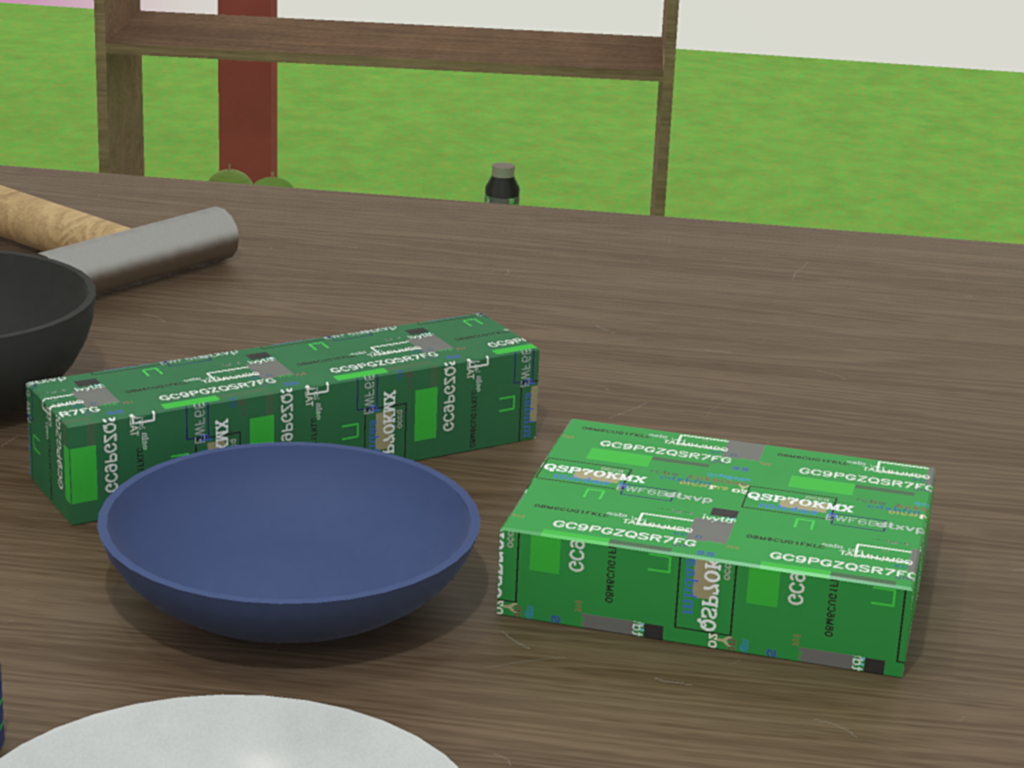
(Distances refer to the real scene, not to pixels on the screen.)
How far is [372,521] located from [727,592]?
0.450 feet

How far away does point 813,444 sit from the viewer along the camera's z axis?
34.35 inches

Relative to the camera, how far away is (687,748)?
2.119 ft

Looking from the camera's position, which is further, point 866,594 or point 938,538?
point 938,538

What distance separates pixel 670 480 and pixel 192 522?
0.554 ft

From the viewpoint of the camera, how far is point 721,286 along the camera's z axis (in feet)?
3.469

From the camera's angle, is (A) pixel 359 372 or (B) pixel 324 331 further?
(B) pixel 324 331

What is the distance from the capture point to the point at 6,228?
3.488ft

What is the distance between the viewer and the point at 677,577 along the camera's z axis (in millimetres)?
699

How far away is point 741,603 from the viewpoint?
0.696 m

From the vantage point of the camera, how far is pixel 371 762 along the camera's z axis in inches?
23.74

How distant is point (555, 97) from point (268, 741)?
13.491ft

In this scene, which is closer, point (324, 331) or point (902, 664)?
point (902, 664)

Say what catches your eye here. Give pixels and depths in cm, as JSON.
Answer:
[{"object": "box", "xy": [285, 400], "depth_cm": 80.0}, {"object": "hammer", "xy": [116, 244], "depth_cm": 100.2}]

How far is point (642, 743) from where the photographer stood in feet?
2.124

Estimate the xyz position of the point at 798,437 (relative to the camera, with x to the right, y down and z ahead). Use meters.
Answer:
(0.118, 0.022, 0.879)

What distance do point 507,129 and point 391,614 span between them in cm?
375.3

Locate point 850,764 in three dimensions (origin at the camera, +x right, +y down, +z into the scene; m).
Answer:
(0.102, 0.114, 0.641)
